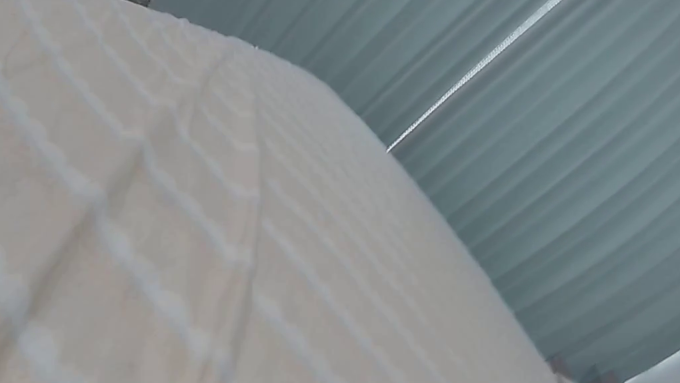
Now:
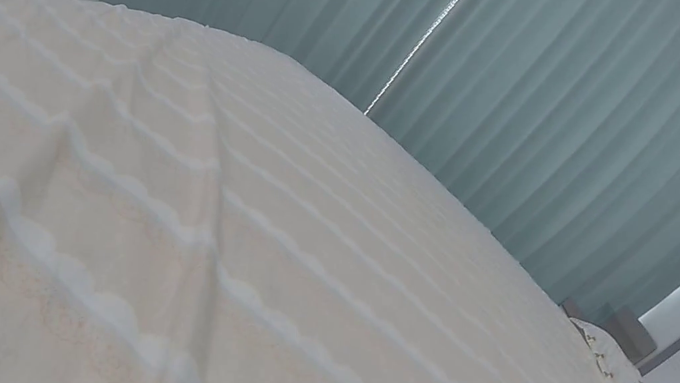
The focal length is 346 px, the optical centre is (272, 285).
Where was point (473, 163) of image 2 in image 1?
[483, 213]
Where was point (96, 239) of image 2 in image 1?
[163, 246]
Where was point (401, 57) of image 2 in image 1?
[431, 101]
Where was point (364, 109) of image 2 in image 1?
[388, 147]
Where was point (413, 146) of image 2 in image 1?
[430, 188]
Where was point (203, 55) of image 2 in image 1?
[251, 80]
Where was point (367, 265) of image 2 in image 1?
[370, 298]
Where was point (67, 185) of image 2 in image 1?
[141, 196]
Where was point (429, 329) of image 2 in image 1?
[414, 361]
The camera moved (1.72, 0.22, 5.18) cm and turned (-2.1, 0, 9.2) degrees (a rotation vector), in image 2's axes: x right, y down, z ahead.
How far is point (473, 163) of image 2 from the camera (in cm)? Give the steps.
In image 1: (483, 213)
Lens distortion: too large to triangulate
Estimated depth ≈ 130.0 cm
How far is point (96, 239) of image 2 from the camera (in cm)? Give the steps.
In image 1: (163, 246)
Lens distortion: too large to triangulate
Estimated depth ≈ 17.1 cm
